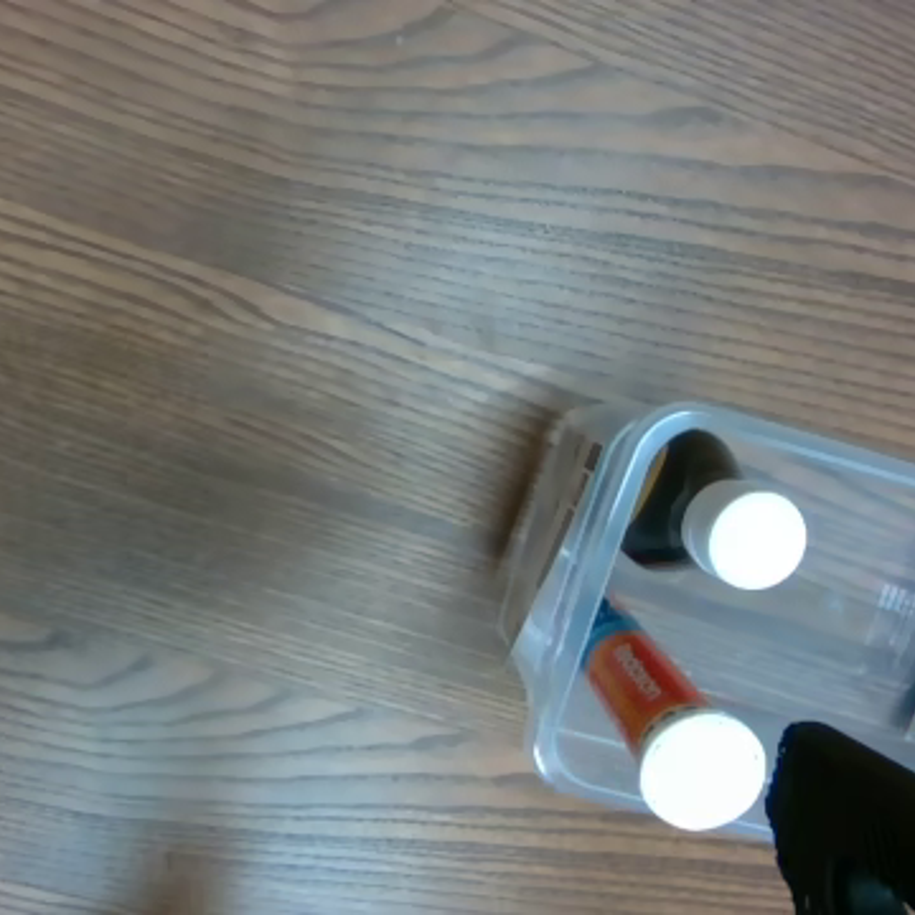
Prompt: If we cropped this photo down to only its right half, would the part of the container near (814, 649) still be in it?
Response: yes

Prompt: Imagine wiping the image blank with a sideways stroke beginning at the left border. Does the container near (814, 649) vanish ahead of the centre point?
Response: no

